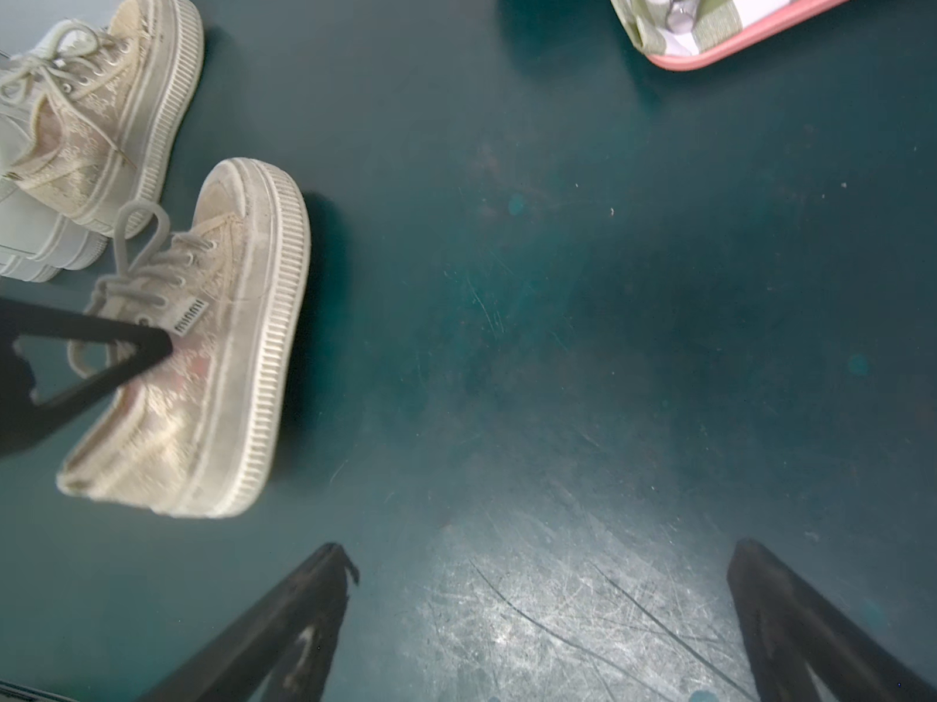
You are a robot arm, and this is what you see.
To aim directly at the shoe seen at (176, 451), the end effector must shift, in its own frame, down.
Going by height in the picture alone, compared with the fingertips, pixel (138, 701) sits lower.
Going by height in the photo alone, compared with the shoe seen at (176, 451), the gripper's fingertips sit lower.
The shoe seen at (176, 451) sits 27 centimetres from the gripper's fingertips.
